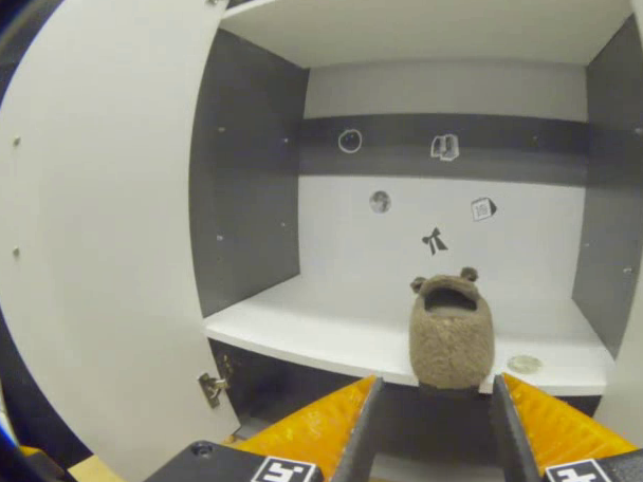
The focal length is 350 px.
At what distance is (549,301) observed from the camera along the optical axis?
1.418 feet

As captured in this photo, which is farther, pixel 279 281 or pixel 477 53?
pixel 279 281

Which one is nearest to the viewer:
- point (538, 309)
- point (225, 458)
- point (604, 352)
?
point (225, 458)

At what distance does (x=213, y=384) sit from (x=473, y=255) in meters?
0.453

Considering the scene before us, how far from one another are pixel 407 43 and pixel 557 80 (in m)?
0.245

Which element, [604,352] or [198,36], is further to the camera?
[198,36]

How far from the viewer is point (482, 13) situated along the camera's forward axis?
0.965 feet

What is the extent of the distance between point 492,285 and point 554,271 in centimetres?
10.8

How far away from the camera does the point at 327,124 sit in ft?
1.905

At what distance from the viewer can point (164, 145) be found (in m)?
0.345

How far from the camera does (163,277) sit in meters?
0.362

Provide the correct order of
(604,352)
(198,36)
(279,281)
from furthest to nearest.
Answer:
1. (279,281)
2. (198,36)
3. (604,352)

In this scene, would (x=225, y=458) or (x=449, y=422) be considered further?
(x=449, y=422)

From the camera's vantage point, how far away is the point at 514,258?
466 millimetres

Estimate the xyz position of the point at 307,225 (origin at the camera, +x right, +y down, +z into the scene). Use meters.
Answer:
(-0.028, -0.032, 0.634)

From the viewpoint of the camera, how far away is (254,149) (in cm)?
49.9

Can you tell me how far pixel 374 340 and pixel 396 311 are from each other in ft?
0.316

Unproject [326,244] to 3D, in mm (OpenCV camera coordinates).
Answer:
(8, 8, 624)

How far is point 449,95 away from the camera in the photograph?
0.469 meters

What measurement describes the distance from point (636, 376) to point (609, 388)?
0.051 m

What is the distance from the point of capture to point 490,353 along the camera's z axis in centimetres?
22.8

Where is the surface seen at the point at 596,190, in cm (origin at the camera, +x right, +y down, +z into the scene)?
(35.5, -8.2, 33.5)

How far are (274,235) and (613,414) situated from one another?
54.2 cm
